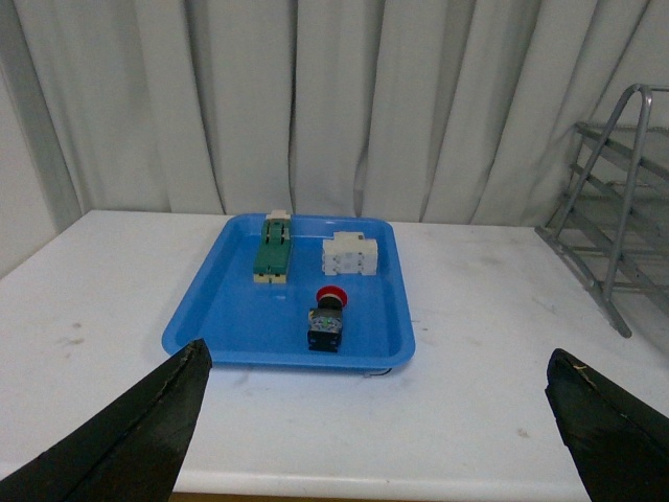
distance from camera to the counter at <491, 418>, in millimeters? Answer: Looks like 394 millimeters.
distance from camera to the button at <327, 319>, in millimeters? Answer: Looks like 457 millimeters.
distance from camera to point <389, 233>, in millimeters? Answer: Looks like 635 millimeters.
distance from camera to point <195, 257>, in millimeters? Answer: Looks like 623 millimeters.
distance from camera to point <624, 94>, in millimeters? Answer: Looks like 509 millimeters.
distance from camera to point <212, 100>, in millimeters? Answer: Looks like 629 millimeters.
